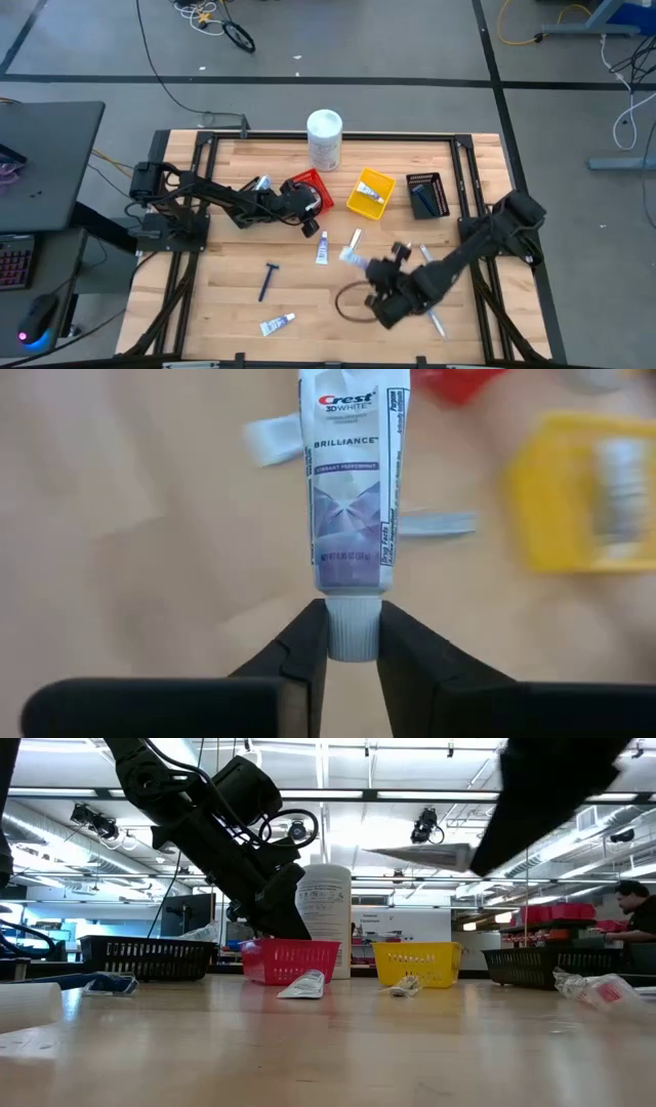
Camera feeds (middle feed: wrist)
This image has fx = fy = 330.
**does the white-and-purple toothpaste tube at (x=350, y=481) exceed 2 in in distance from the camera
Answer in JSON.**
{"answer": true}

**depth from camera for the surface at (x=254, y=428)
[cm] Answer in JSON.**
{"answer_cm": 24.1}

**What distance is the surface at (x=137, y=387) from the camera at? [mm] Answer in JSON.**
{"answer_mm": 233}

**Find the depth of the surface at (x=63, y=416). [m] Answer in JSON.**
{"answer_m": 0.216}

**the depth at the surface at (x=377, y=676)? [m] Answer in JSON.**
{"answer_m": 0.201}

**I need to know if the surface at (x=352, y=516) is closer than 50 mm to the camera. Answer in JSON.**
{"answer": false}

